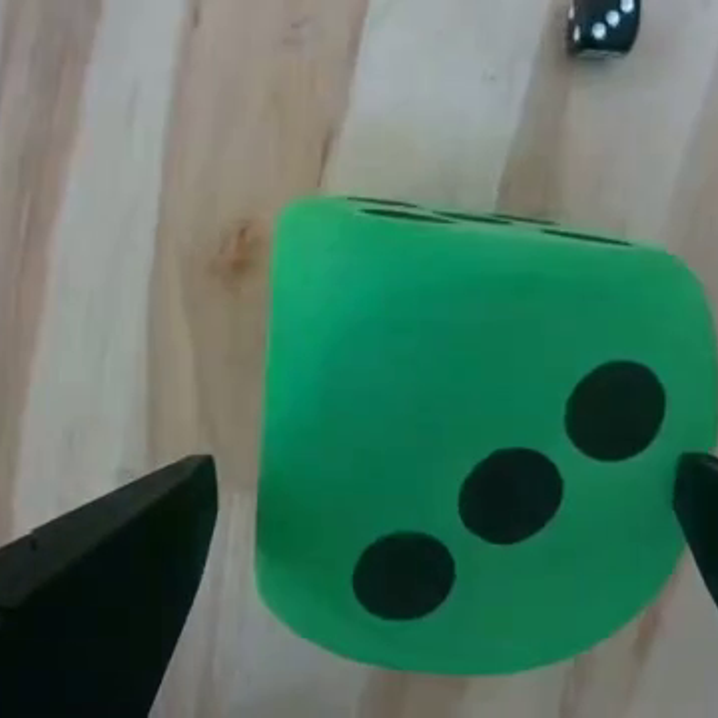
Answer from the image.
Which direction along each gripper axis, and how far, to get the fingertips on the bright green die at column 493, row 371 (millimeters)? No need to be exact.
To get to the bright green die: 5mm to the right, 21mm up and 5mm back.
